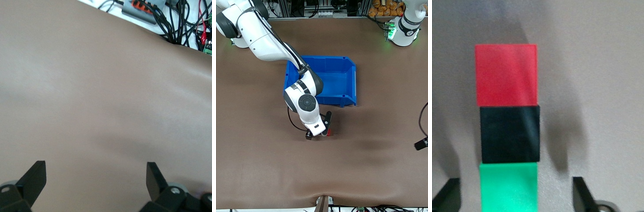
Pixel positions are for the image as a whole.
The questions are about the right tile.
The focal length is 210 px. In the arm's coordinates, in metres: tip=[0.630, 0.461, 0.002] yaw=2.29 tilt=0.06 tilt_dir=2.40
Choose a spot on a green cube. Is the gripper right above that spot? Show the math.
Green cube: at (510, 191)
Where the gripper would land: (516, 183)
Gap right in the image ≈ -0.004 m
Gap up in the image ≈ 0.010 m (measured parallel to the ground, though from here the point appears below the landing spot)
Image right, in the arm's axes = (cos(yaw), sin(yaw)) = (cos(2.29), sin(2.29)) = (-0.659, 0.752)
Image up, in the arm's axes = (-sin(yaw), cos(yaw)) = (-0.752, -0.659)
Move = gap right · image right + gap up · image up = -0.004 · (-0.659, 0.752) + 0.010 · (-0.752, -0.659) = (-0.005, -0.010) m
Goal = tip + move = (0.630, 0.461) + (-0.005, -0.010) = (0.625, 0.451) m
Distance to move = √((-0.005)² + (-0.010)²) = 0.011 m
Lined up (within 0.02 m)? 0.011 < 0.02, so yes
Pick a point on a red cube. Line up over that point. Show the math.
Red cube: at (506, 74)
Where the gripper would land: (516, 183)
Gap right in the image ≈ -0.004 m
Gap up in the image ≈ 0.082 m
Image right, in the arm's axes = (cos(yaw), sin(yaw)) = (cos(2.29), sin(2.29)) = (-0.659, 0.752)
Image up, in the arm's axes = (-sin(yaw), cos(yaw)) = (-0.752, -0.659)
Move = gap right · image right + gap up · image up = -0.004 · (-0.659, 0.752) + 0.082 · (-0.752, -0.659) = (-0.059, -0.057) m
Goal = tip + move = (0.630, 0.461) + (-0.059, -0.057) = (0.571, 0.404) m
Distance to move = √((-0.059)² + (-0.057)²) = 0.082 m
Lined up before the move (within 0.02 m)? 0.082 ≥ 0.02, so no
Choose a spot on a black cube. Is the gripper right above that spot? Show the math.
Black cube: at (510, 134)
Where the gripper would land: (516, 183)
Gap right in the image ≈ -0.004 m
Gap up in the image ≈ 0.046 m
Image right, in the arm's axes = (cos(yaw), sin(yaw)) = (cos(2.29), sin(2.29)) = (-0.659, 0.752)
Image up, in the arm's axes = (-sin(yaw), cos(yaw)) = (-0.752, -0.659)
Move = gap right · image right + gap up · image up = -0.004 · (-0.659, 0.752) + 0.046 · (-0.752, -0.659) = (-0.032, -0.033) m
Goal = tip + move = (0.630, 0.461) + (-0.032, -0.033) = (0.598, 0.428) m
Distance to move = √((-0.032)² + (-0.033)²) = 0.046 m
Lined up (within 0.02 m)? 0.046 ≥ 0.02, so no
